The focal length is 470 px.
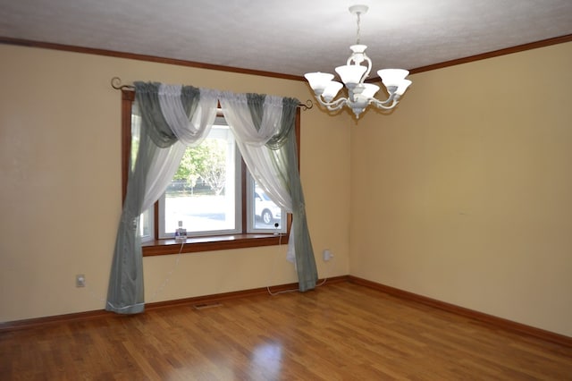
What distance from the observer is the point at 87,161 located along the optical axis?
447 centimetres

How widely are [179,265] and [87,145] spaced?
151 cm

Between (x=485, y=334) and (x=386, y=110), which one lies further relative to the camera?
(x=386, y=110)

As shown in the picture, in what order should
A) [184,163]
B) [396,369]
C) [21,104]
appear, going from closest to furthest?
[396,369], [21,104], [184,163]

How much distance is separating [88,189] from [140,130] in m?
0.75

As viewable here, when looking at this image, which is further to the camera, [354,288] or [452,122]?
[354,288]

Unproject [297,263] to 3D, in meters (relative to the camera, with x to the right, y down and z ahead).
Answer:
(0.13, 0.85, 5.52)

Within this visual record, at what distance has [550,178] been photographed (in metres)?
4.06

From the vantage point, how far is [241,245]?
5320mm

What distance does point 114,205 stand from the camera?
4.60m

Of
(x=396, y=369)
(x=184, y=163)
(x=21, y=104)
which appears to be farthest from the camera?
(x=184, y=163)

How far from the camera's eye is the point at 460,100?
15.7 ft

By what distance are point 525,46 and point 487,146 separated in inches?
36.8

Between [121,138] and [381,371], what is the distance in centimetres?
315

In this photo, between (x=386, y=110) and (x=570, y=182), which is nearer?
(x=570, y=182)

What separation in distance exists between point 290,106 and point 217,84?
88cm

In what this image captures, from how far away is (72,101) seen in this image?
14.4 feet

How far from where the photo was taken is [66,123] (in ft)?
14.4

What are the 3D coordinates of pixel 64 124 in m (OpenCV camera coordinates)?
(-2.04, -0.61, 4.37)

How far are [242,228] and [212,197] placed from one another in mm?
528

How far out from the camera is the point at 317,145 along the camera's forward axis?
5855 mm

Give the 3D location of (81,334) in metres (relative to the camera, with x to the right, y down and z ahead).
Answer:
(-1.76, 1.25, 4.09)

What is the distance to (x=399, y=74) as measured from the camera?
2.94m
